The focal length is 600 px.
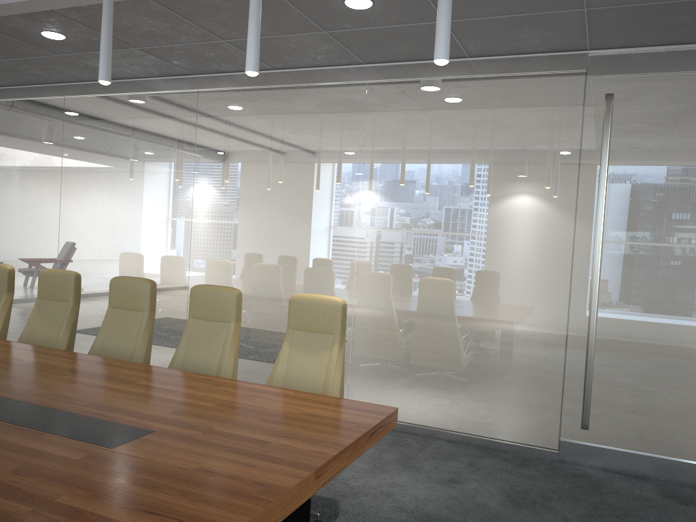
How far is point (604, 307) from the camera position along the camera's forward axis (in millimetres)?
5084

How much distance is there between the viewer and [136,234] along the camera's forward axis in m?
7.00

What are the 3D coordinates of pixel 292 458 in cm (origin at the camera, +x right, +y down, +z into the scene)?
(-23, 81, 248)

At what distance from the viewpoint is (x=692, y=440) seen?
484 cm

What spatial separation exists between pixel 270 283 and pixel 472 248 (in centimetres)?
214

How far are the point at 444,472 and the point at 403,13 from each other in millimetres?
3553

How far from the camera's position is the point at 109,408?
300cm

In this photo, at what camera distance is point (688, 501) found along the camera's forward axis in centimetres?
452

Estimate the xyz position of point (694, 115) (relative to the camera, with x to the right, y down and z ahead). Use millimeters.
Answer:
(2768, -1163, 4808)

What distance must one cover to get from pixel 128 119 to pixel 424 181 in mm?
3676

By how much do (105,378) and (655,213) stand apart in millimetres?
4318

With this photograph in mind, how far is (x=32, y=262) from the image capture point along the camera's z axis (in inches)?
302

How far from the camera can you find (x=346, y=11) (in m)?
4.49

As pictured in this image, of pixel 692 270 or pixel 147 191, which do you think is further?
pixel 147 191

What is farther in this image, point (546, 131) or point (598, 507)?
point (546, 131)

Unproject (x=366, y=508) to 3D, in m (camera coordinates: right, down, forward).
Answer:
(0.13, 1.67, 4.08)

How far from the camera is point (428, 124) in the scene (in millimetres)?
5625

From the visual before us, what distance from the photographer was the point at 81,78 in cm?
708

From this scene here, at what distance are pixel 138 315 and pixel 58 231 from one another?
347cm

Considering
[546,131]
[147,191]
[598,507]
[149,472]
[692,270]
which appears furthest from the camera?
[147,191]

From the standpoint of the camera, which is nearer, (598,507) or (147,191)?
(598,507)

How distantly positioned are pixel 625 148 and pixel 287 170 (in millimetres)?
3166

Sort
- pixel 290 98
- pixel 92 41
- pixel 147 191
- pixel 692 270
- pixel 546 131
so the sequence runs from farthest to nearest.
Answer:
pixel 147 191 > pixel 290 98 > pixel 92 41 > pixel 546 131 > pixel 692 270
